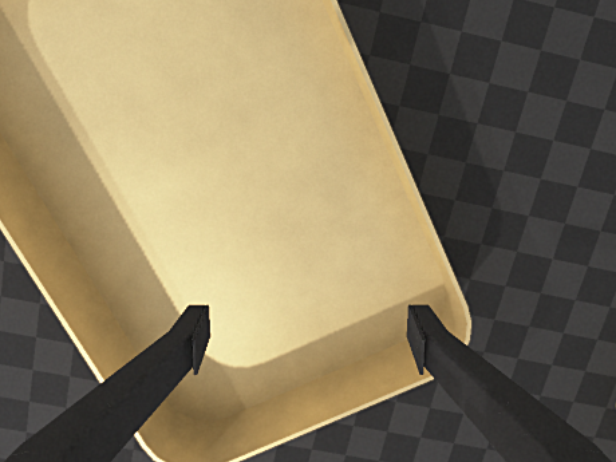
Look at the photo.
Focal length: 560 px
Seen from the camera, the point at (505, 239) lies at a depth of 30.5 centimeters.
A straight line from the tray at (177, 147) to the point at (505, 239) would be 18.2 centimeters long.
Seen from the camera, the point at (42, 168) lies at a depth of 28.6 centimeters.
